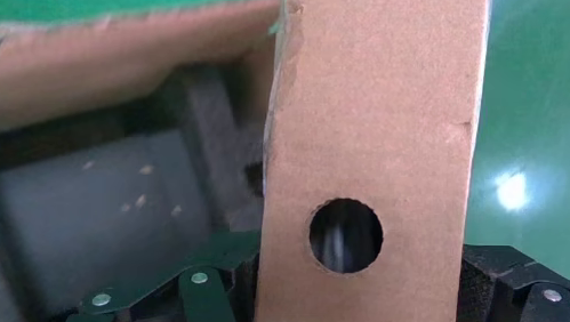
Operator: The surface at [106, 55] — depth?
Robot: 16.2 inches.
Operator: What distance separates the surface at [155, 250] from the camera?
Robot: 22.0 inches.
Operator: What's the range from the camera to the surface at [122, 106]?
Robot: 22.5 inches.
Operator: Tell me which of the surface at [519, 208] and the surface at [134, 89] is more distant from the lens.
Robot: The surface at [519, 208].
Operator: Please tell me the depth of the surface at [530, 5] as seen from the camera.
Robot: 28.7 inches.
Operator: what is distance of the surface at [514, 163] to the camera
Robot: 28.2 inches.
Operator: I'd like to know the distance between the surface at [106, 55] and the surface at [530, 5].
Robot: 24.1 inches.
